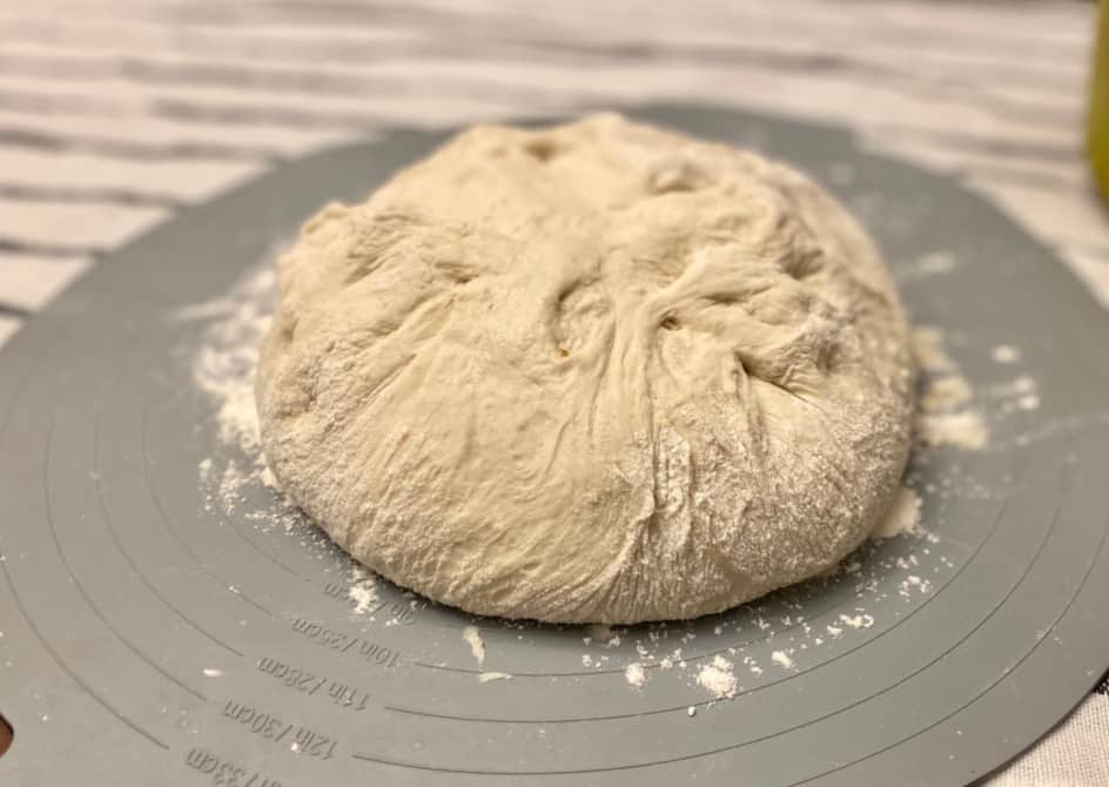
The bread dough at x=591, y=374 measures 7.4 inches across.
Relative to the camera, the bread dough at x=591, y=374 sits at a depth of 16.3 inches.
